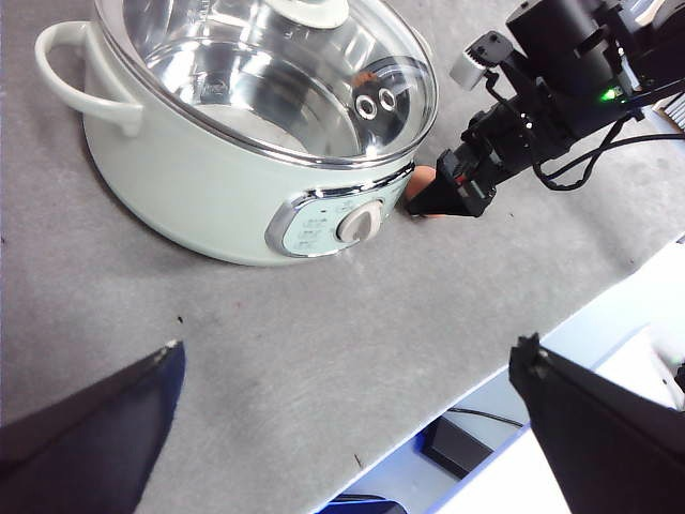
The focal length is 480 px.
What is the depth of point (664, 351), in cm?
53.3
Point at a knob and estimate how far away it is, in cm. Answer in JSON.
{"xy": [360, 225], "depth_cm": 34.0}
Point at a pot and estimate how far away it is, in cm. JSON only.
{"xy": [276, 93], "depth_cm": 45.1}
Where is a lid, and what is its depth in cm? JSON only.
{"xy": [340, 95], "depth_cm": 43.6}
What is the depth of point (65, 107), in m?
0.395
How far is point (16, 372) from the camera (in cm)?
28.5
